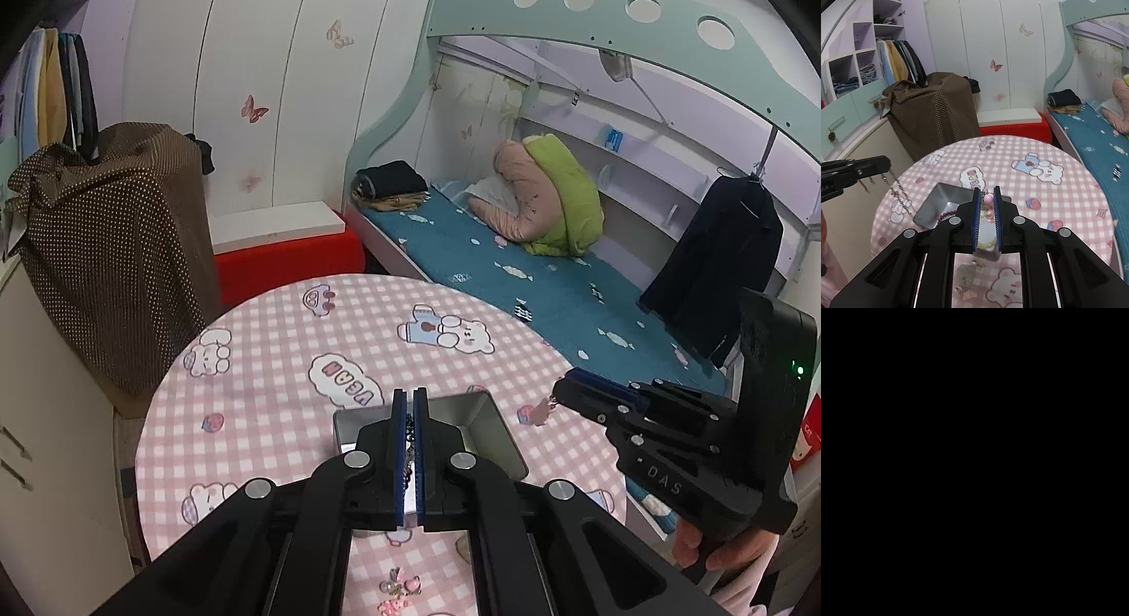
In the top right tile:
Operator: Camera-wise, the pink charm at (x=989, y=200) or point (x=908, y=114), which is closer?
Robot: The pink charm at (x=989, y=200) is in front.
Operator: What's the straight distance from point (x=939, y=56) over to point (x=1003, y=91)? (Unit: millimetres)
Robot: I get 797 mm.
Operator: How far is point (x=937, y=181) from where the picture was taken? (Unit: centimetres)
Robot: The camera is 37.9 cm from point (x=937, y=181).
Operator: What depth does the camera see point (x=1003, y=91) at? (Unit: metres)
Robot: Approximately 1.447 m.
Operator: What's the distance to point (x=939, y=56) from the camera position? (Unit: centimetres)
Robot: Estimated at 126.6 cm.
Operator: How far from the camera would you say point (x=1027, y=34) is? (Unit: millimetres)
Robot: 1017 mm.
